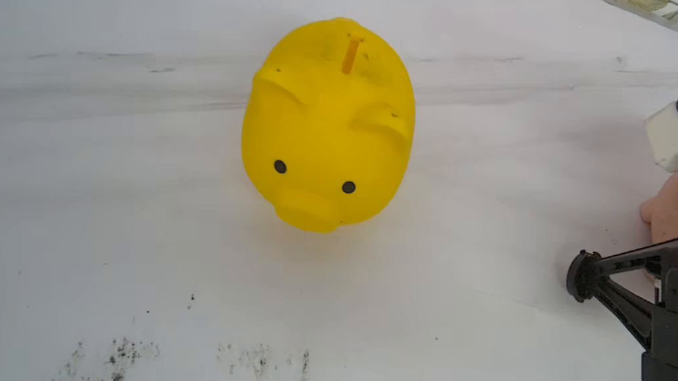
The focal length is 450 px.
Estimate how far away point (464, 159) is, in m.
0.352
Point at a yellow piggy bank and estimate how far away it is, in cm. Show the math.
Location: (328, 124)
Opposite edges: (246, 110), (411, 140)
Size in the image = √((411 - 246)² + (140 - 110)²) = 168 px
True size ≈ 8.6 cm
Depth = focal length × true size / size in the image = 450 × 8.6 / 168 = 23.0 cm
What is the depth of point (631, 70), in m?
0.450
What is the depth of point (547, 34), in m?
0.435
